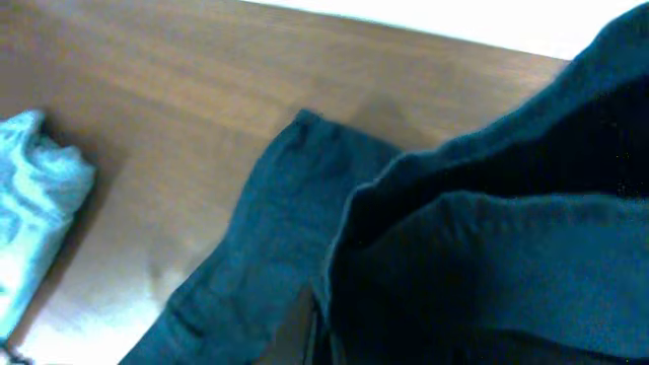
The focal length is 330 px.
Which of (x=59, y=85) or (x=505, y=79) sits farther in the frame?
(x=59, y=85)

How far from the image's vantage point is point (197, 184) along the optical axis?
34.6 centimetres

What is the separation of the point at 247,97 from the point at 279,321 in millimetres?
227

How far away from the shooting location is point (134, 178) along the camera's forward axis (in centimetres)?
37.5

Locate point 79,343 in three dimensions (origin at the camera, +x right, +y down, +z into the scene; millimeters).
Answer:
(-253, 169, 341)

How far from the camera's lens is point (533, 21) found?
0.28 m

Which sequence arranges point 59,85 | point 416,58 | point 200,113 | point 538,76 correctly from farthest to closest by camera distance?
point 59,85
point 200,113
point 416,58
point 538,76

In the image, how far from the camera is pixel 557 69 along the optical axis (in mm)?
266

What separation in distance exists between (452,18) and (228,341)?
35.5cm

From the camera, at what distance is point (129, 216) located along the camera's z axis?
0.36 meters

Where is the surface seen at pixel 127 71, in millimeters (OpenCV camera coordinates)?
(-253, -143, 425)

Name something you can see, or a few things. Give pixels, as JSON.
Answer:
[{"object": "lifted cloth", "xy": [487, 265]}]

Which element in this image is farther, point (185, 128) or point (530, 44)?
point (185, 128)

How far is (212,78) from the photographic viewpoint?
0.38 meters

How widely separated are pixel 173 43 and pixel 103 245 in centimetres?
25.7

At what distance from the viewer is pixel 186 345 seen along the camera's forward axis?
0.989ft

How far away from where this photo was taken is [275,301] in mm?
288

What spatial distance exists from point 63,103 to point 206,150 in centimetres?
25.9
